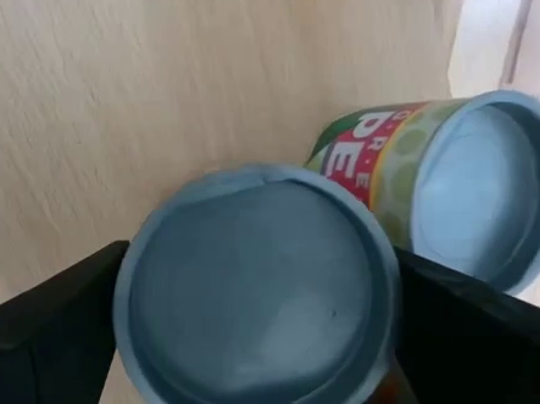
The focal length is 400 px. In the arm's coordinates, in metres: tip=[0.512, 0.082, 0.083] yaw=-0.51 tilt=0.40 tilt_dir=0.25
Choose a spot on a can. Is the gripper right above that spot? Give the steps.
Can: at (256, 289)
Where the gripper would land: (254, 254)
Offset right in the picture: about -0.007 m
Offset up in the picture: about -0.004 m
Picture right, in the arm's axes = (cos(yaw), sin(yaw)) = (cos(-0.51), sin(-0.51)) = (0.873, -0.488)
Picture up, in the arm's axes = (-sin(yaw), cos(yaw)) = (0.488, 0.873)
Move = offset right * picture right + offset up * picture up = -0.007 * (0.873, -0.488) + (-0.004) * (0.488, 0.873) = (-0.008, 0.000) m
Goal = tip + move = (0.512, 0.082) + (-0.008, 0.000) = (0.504, 0.082) m
Distance to move = sqrt((-0.008)^2 + 0.000^2) = 0.008 m
Lined up (within 0.02 m)? 0.008 < 0.02, so yes
